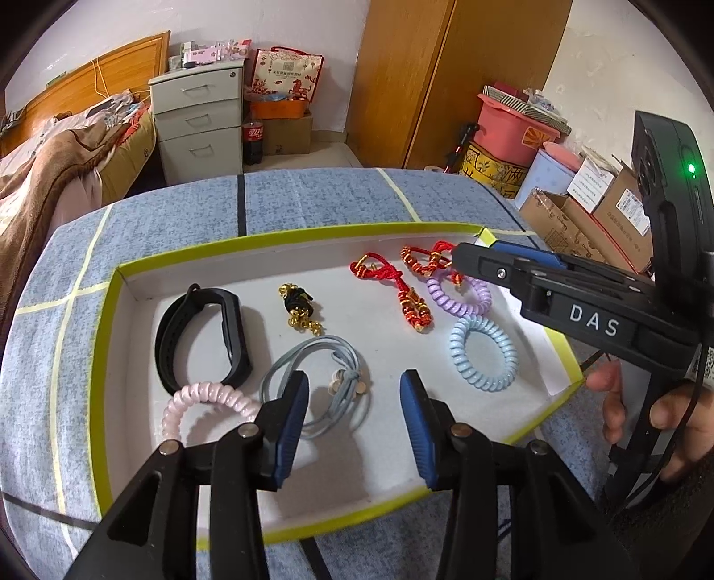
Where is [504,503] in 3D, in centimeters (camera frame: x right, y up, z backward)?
(8.8, -11.4, -11.1)

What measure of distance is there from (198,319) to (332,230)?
100 mm

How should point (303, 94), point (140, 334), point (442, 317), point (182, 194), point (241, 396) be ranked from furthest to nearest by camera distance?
point (303, 94) > point (182, 194) > point (442, 317) > point (140, 334) > point (241, 396)

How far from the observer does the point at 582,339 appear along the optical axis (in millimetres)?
71

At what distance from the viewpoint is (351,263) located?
0.613 ft

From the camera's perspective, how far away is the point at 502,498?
113 millimetres

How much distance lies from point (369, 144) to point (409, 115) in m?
0.410

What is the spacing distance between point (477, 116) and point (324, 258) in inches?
40.48

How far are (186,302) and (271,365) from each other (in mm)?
60

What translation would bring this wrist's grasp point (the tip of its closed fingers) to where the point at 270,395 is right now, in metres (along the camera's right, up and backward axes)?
(-0.042, -0.010, 0.000)

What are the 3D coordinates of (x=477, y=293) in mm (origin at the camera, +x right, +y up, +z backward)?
(97, 11, -198)

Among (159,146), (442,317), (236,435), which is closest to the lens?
(236,435)

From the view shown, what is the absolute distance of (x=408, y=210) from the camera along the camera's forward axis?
24.9 centimetres

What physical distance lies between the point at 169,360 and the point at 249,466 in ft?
0.303

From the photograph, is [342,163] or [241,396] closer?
[241,396]

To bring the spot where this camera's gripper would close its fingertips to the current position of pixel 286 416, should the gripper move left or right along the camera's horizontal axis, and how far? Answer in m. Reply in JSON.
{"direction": "left", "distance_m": 0.022}

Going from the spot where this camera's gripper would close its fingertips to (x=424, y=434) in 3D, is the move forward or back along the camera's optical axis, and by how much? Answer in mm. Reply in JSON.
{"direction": "back", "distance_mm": 54}

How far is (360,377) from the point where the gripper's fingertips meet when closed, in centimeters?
1.6

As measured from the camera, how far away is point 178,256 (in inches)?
5.43

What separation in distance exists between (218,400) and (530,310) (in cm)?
13.3

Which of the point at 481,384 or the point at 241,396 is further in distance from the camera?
the point at 481,384

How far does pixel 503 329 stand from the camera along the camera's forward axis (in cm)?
18.4

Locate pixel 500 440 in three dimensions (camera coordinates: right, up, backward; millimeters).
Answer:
(89, -80, -134)

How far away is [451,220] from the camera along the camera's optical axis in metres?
0.256

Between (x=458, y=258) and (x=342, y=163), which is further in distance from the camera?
(x=342, y=163)

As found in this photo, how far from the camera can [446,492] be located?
11.4cm

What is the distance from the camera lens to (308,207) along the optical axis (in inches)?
8.80
